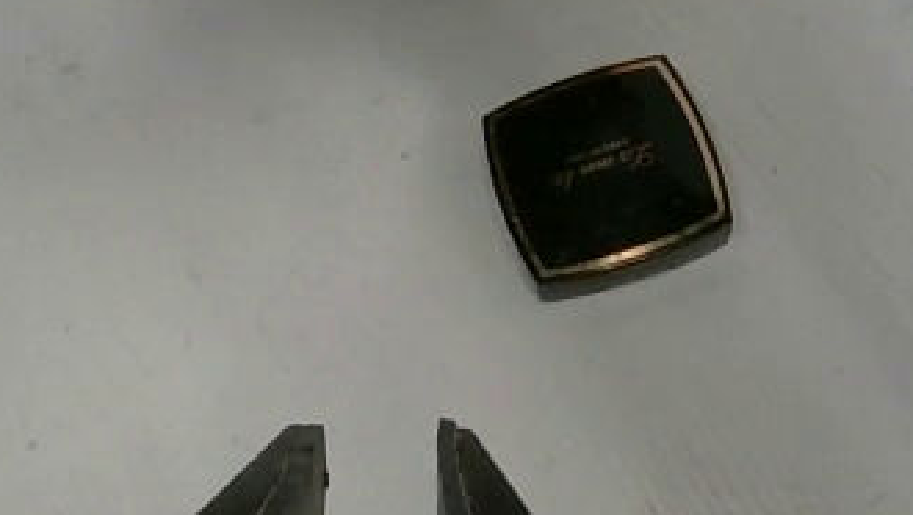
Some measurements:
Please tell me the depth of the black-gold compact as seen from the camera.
roughly 33.3 cm
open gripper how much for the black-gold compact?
roughly 6.6 cm
